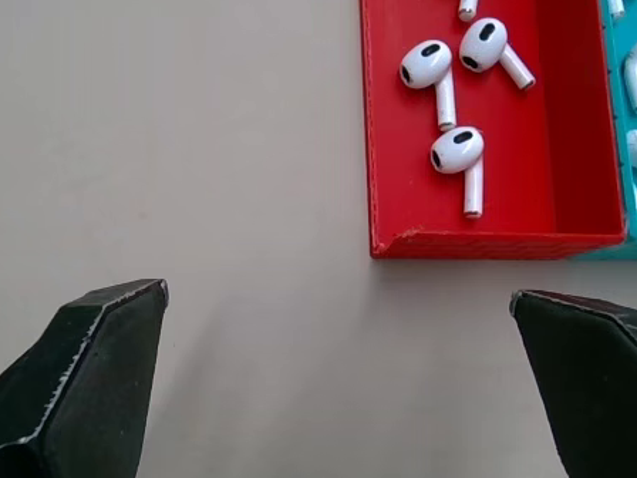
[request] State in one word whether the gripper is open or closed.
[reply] Open
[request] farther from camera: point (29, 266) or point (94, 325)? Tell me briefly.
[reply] My answer is point (29, 266).
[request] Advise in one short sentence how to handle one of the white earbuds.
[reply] Grip the earbud gently by its stem and lift it without squeezing hard.
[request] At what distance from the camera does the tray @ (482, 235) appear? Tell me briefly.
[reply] It's roughly 16 centimeters from the lens.
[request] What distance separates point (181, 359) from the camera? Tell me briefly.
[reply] It's roughly 16 centimeters from the lens.
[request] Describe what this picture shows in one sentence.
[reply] Two dark gripper fingers are over a pale surface, with white wireless earbuds in a red tray and part of a teal tray holding more white items beside it.
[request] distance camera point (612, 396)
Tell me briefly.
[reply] About 7 centimeters from the camera.
